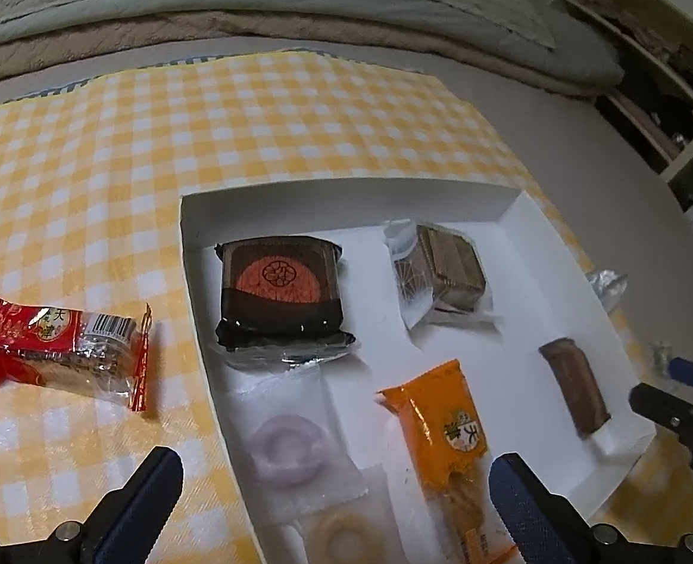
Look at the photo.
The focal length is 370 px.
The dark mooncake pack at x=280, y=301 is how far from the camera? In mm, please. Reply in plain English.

The camera is separated from the dark mooncake pack at x=280, y=301 by 196 mm.

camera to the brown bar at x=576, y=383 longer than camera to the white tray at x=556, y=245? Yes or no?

No

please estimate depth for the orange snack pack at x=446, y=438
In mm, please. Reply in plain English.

From the look of it, the orange snack pack at x=446, y=438 is 180 mm from the camera.

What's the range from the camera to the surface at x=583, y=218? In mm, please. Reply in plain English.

From where the picture was taken, the surface at x=583, y=218 is about 475 mm away.

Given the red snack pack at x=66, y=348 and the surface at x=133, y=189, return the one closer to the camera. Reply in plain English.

Of the red snack pack at x=66, y=348 and the surface at x=133, y=189, the one in front from the camera's view is the red snack pack at x=66, y=348.

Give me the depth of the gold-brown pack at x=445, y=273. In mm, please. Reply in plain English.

In this image, the depth of the gold-brown pack at x=445, y=273 is roughly 241 mm.

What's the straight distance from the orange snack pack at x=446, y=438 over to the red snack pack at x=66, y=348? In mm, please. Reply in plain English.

Measured point to point, the orange snack pack at x=446, y=438 and the red snack pack at x=66, y=348 are 205 mm apart.

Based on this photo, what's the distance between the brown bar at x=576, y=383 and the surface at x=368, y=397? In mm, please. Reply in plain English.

The direct distance between the brown bar at x=576, y=383 and the surface at x=368, y=397 works out to 179 mm.

